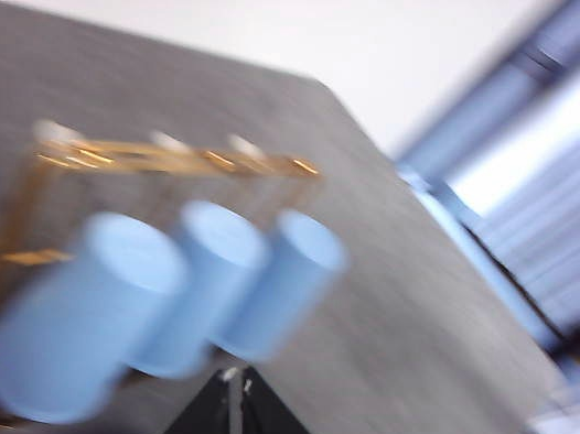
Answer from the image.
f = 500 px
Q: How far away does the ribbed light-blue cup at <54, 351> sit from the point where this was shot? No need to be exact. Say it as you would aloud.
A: twenty-seven centimetres
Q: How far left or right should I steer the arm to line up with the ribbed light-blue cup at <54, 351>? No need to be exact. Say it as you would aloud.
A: left ten centimetres
